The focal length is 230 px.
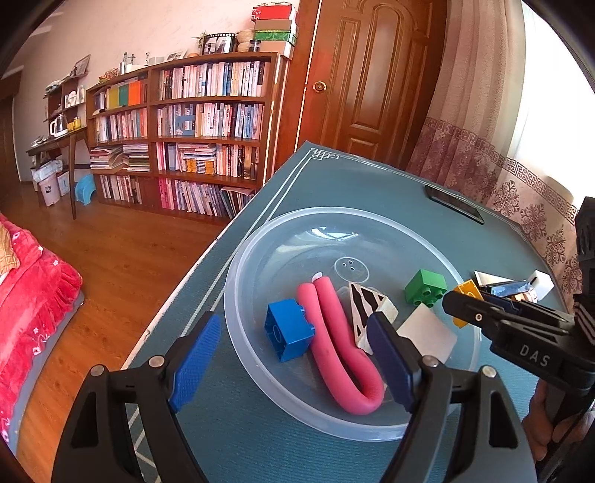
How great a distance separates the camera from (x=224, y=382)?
130 millimetres

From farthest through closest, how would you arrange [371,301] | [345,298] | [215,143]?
[215,143] > [345,298] > [371,301]

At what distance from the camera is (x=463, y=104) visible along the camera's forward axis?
0.560 metres

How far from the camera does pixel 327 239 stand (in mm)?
241

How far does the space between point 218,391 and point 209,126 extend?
135.4 cm

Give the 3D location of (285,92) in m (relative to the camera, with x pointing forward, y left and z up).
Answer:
(1.067, 0.043, 0.917)

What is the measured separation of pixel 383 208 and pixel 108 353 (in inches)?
45.85

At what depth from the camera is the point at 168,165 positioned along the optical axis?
1.287 metres

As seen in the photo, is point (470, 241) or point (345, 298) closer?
point (345, 298)

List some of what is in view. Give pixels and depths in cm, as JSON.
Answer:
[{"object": "blue brick", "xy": [289, 330], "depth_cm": 13.4}, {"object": "bent pink foam tube", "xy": [340, 346], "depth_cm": 15.0}, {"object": "striped wedge", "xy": [363, 308], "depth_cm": 15.7}, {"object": "white block", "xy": [428, 333], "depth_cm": 14.6}, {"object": "yellow brick", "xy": [469, 289], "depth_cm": 14.8}, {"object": "green brick", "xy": [425, 288], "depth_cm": 18.3}]

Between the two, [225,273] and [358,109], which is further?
[358,109]

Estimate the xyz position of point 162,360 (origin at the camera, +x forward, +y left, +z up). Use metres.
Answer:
(0.068, 0.049, -0.040)

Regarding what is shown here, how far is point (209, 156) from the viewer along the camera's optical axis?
122.1 cm

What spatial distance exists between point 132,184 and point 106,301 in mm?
952

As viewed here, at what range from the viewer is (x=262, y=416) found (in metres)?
0.117

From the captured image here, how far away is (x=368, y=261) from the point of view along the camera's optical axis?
235 mm

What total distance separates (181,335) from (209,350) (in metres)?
0.079

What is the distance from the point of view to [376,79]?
3.015 ft
